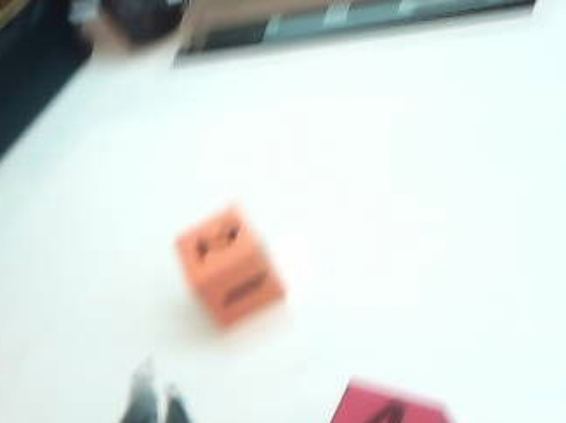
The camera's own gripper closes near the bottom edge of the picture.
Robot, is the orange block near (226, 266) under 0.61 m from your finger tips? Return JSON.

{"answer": true}

